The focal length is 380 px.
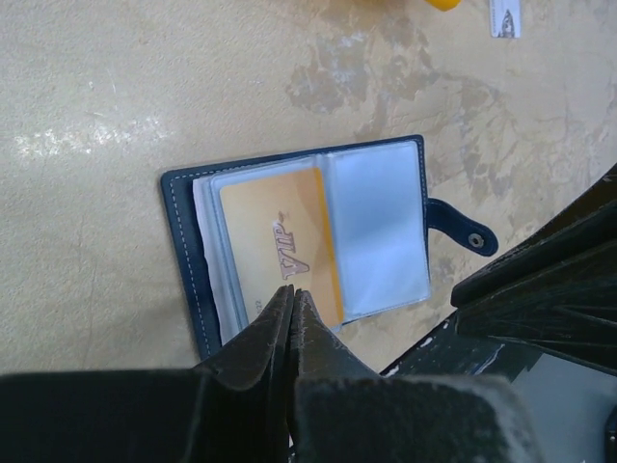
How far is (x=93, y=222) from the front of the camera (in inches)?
5.50

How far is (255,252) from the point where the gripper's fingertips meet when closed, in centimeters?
3.5

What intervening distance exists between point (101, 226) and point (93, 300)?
1.12 inches

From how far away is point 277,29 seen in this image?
0.182m

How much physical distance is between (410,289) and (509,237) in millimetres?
185

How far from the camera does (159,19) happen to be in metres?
0.148

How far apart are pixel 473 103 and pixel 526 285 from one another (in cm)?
20.6

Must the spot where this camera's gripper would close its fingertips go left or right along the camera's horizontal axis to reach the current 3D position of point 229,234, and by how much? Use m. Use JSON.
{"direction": "left", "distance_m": 0.029}

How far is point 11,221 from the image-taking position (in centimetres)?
12.5

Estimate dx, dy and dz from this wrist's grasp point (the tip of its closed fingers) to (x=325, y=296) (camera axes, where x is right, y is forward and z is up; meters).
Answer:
(0.014, 0.050, -0.008)

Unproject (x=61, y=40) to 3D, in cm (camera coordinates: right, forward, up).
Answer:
(-8.8, 12.9, 6.8)

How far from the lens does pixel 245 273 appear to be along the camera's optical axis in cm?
17.1

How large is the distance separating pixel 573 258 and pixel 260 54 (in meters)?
0.158

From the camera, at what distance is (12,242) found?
125 mm

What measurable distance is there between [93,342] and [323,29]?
0.184m

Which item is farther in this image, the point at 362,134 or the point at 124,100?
the point at 362,134

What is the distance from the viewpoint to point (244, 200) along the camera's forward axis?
16.7cm

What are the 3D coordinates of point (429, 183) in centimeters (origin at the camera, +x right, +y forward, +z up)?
(8.2, 26.9, 3.6)

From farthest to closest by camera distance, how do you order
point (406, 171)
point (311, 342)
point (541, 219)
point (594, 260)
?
point (541, 219), point (406, 171), point (594, 260), point (311, 342)

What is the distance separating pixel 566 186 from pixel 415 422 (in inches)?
19.87

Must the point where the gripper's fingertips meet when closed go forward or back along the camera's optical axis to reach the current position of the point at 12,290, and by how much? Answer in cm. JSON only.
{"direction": "back", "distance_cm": 2.2}

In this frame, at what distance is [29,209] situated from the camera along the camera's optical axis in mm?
127

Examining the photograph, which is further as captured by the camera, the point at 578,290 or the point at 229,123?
the point at 229,123

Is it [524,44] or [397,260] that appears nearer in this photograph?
[397,260]

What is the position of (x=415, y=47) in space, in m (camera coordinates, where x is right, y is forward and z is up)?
(0.067, 0.247, 0.124)

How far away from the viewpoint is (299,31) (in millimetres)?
190

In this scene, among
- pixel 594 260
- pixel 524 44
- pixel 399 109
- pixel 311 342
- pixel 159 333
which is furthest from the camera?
pixel 524 44
